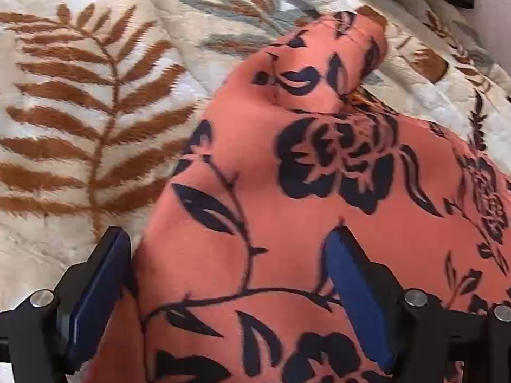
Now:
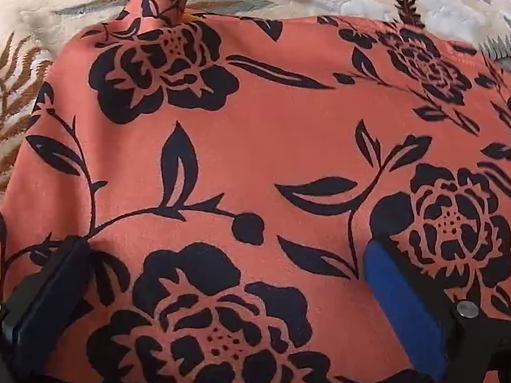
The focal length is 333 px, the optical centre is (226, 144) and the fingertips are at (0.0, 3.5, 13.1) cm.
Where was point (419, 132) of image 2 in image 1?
[476, 267]
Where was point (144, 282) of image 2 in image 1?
[293, 360]
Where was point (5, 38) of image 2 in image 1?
[120, 6]
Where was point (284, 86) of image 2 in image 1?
[416, 205]
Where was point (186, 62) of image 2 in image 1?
[369, 147]
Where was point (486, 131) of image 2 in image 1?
out of view
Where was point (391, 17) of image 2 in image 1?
[467, 134]
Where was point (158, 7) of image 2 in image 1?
[347, 76]
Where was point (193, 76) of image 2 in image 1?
[366, 164]
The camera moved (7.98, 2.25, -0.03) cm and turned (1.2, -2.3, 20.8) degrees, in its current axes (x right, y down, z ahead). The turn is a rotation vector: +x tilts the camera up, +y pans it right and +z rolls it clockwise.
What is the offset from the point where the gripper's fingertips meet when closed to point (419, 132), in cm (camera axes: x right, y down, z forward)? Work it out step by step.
Match in image 1: (476, 267)
Lens distortion: too large to triangulate
Depth ≈ 13.8 cm
Right of the camera ≈ 9.1 cm
Down from the camera ≈ -0.6 cm
Offset = (right, down, depth) - fingertips = (9.1, -0.6, 13.8) - (0.0, 3.5, 13.1) = (9.1, -4.1, 0.7) cm
Between the fingers? no
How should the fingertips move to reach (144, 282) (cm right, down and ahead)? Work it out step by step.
Match in image 1: (293, 360)
Lens distortion: too large to triangulate
Depth ≈ 9.6 cm
Right of the camera ≈ -2.6 cm
Down from the camera ≈ 4.3 cm
Offset = (right, down, depth) - fingertips = (-2.6, 4.3, 9.6) - (0.0, 3.5, 13.1) = (-2.6, 0.8, -3.5) cm
Between the fingers? maybe
